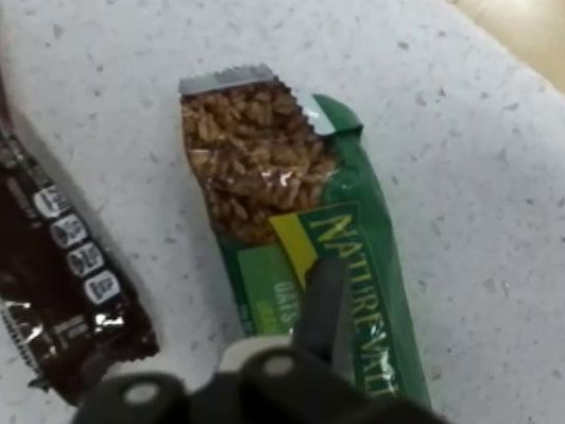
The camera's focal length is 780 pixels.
In this image, is pixel 0,270 over 0.16 meters away from the camera?
[A] No
[B] Yes
Answer: B
If you measured straight from the oblong green-wrapped granola bar @ 289,219 to pixel 267,309 with a ruler, what would you get?
[A] 0.025 meters
[B] 0.049 meters
[C] 0.012 meters
Answer: A
Along the viewing direction, how far away is the oblong green-wrapped granola bar @ 289,219?
[A] 0.092 meters
[B] 0.198 meters
Answer: B
Depth reading at pixel 236,41?
[A] 0.218 meters
[B] 0.103 meters
[C] 0.048 meters
[D] 0.465 meters
Answer: A
distance camera pixel 193,368
[A] 0.126 meters
[B] 0.234 meters
[C] 0.807 meters
[D] 0.434 meters
Answer: B
